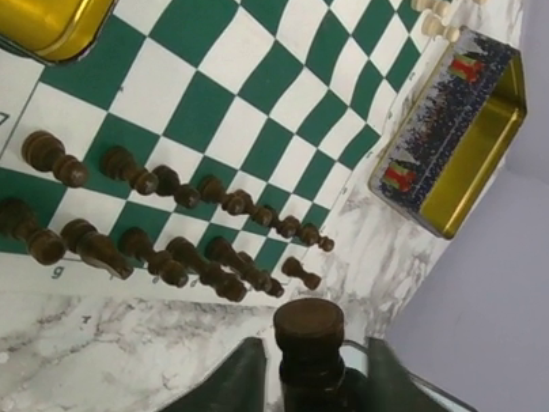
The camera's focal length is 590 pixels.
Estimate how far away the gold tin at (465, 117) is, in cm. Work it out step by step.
Real size ≈ 17.0 cm
Edge pixels: (406, 215), (509, 45)
Apparent size = sqrt((509 - 406)^2 + (215 - 45)^2) = 199 px
Depth = focal length * real size / apparent size = 590 * 17.0 / 199 = 50.4 cm
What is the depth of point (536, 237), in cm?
93.1
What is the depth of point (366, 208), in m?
0.567
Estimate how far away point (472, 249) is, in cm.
94.7
